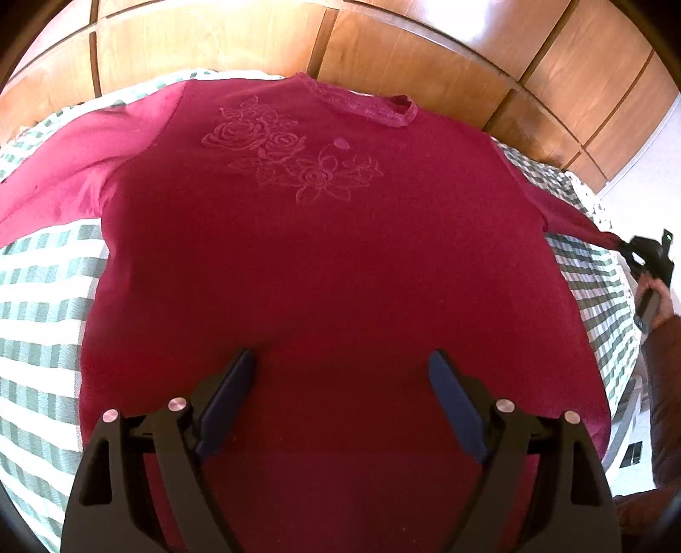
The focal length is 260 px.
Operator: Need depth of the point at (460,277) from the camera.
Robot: approx. 15.8 cm
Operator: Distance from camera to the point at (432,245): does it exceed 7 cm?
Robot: yes
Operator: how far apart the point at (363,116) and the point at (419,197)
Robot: approx. 10.5 cm
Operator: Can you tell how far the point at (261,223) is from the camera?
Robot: approx. 13.6 cm
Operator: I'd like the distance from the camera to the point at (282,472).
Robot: approx. 8.3 cm
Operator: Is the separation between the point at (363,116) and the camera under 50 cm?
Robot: yes
